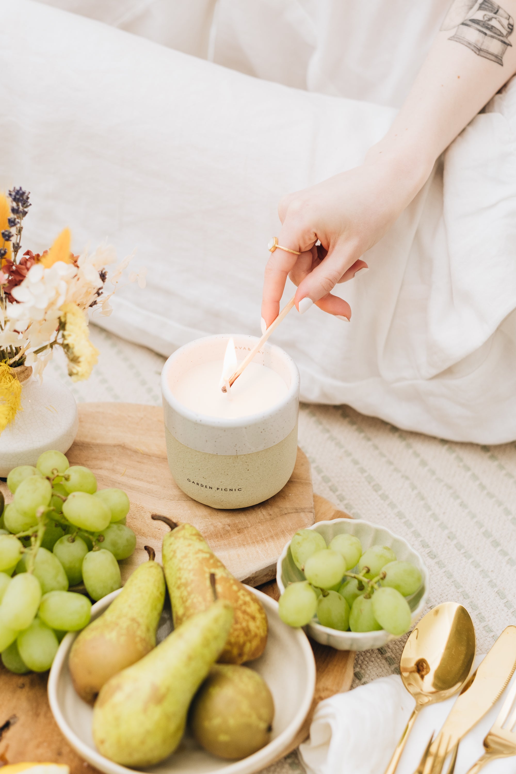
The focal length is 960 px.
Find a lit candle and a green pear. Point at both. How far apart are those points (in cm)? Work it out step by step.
Lit candle: at (230, 420), depth: about 63.5 cm
Green pear: at (159, 691), depth: about 51.5 cm
Gap in the image plane: about 14.5 cm
Depth gap = 63.5 - 51.5 = 12.0 cm
Distance = sqrt(gap in the image plane^2 + depth gap^2) = sqrt(14.5^2 + 12.0^2) = 18.8 cm
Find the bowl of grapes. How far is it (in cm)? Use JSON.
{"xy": [350, 583], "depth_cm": 62.7}
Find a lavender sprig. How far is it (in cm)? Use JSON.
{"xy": [16, 218], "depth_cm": 61.4}
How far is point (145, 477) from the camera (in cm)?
73.1
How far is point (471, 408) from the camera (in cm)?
84.8
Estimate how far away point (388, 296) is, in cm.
82.8
